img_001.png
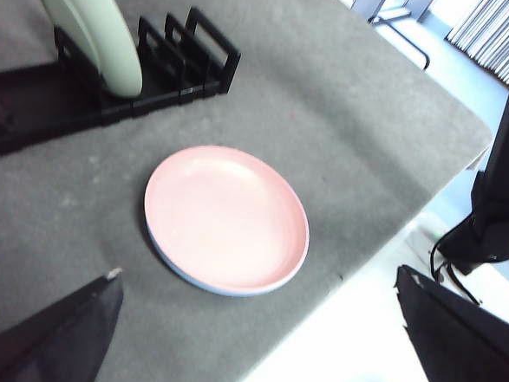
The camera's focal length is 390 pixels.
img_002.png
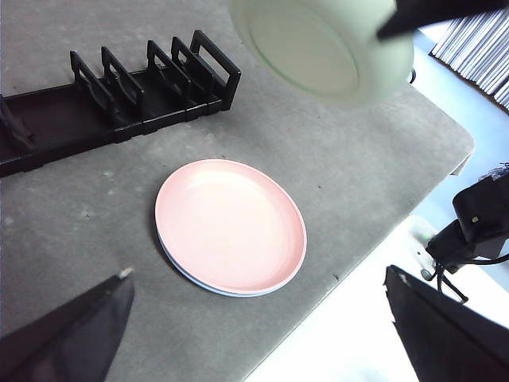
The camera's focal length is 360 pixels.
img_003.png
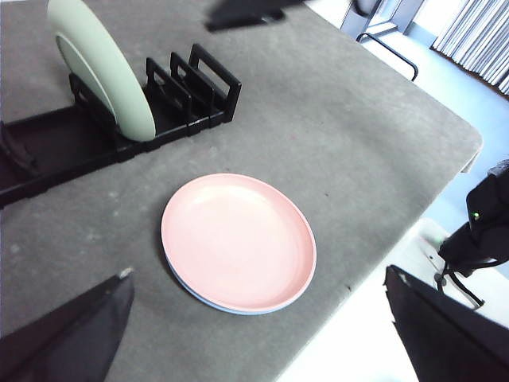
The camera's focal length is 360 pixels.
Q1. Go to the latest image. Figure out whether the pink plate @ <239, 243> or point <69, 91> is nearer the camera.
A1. The pink plate @ <239, 243>.

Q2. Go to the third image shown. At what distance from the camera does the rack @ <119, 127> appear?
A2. Approx. 469 mm.

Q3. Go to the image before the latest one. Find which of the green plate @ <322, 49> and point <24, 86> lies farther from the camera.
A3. Point <24, 86>.

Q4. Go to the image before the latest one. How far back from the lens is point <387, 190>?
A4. Approx. 657 mm.

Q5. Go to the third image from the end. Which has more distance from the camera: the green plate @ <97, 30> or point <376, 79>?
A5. Point <376, 79>.

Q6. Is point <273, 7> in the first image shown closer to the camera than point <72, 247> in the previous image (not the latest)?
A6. No.

